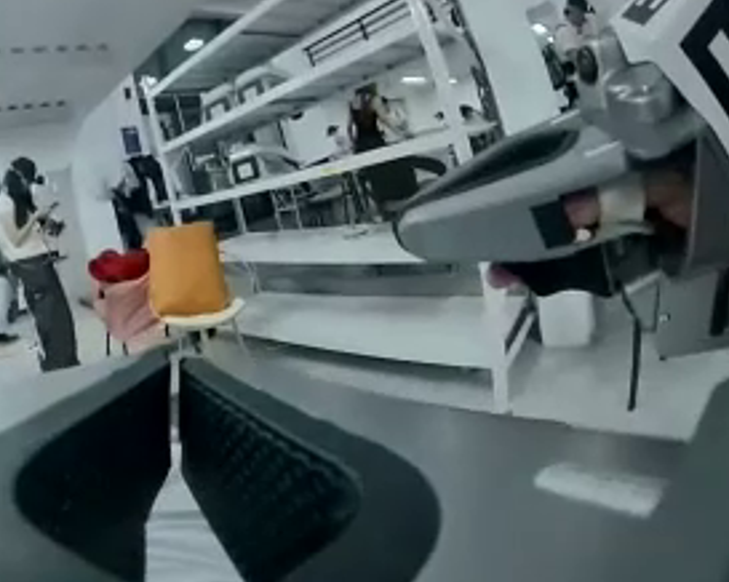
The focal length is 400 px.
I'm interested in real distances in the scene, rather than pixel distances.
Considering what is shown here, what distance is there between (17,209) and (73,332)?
0.980 m

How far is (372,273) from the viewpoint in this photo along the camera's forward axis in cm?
273.0

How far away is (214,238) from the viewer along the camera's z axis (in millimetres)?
2078

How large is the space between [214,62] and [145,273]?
5.175ft

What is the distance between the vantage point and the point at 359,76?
6.689 feet

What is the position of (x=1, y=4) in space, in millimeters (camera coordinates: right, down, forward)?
(-2506, -2046, 1564)

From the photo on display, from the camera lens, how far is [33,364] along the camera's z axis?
252.9 centimetres

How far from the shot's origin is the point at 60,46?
2587 mm

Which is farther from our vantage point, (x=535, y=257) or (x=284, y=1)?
(x=284, y=1)

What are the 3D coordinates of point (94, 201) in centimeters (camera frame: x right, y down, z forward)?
(-352.6, -105.7, 447.9)

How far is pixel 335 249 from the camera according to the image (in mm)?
2110

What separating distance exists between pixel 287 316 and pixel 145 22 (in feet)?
10.228

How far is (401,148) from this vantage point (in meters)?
1.641

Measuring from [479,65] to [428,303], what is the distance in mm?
1270

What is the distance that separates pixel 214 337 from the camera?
2883 mm

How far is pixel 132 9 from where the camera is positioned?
8.380ft

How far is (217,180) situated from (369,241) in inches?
44.58

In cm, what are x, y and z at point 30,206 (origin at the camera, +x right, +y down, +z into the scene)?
(-221.0, -45.3, 205.4)

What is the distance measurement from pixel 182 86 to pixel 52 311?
1.885 metres
